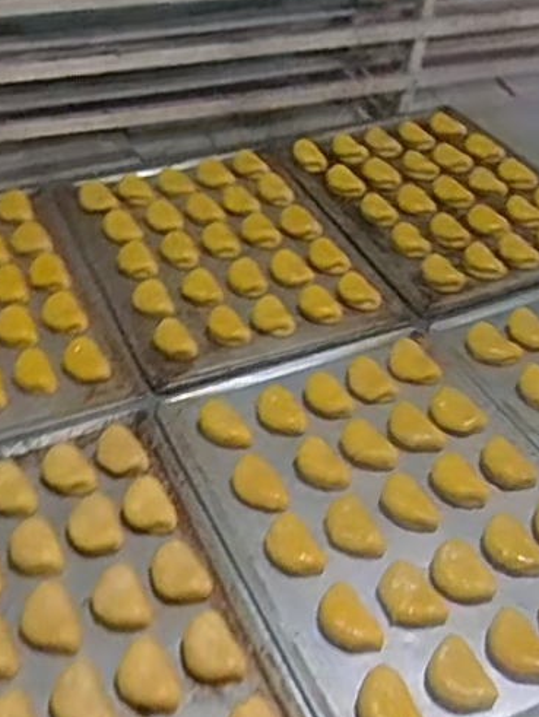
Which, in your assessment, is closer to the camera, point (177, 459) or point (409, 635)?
point (409, 635)

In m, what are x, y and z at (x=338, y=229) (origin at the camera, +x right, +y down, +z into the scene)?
(0.091, -0.169, 1.130)

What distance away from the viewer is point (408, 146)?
4.203ft

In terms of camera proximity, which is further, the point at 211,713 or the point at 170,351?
the point at 170,351

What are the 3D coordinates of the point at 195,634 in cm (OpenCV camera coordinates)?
(-6.1, 22.7, 65.3)

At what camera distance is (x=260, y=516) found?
0.77 m

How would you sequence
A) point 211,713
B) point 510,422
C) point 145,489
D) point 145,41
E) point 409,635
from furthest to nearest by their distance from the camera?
point 145,41 → point 510,422 → point 145,489 → point 409,635 → point 211,713

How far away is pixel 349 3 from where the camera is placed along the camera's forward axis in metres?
2.40

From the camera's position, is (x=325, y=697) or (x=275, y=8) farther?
(x=275, y=8)

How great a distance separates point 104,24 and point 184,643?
196.2 centimetres

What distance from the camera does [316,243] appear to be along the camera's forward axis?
3.513ft

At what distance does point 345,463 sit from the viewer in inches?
32.03

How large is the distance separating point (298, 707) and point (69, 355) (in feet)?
1.58

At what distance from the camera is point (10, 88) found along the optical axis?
227.0cm

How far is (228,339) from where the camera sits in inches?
37.50

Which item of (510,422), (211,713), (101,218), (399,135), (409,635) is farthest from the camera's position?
(399,135)

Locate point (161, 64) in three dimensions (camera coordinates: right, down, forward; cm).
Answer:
(-30.9, -82.4, 241.6)

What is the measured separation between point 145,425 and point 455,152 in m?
0.68

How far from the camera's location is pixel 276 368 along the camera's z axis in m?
0.92

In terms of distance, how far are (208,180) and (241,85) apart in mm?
1493

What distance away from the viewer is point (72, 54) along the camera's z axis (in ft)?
7.47

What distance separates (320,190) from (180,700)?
78.9cm

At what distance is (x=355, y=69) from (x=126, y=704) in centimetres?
238.1
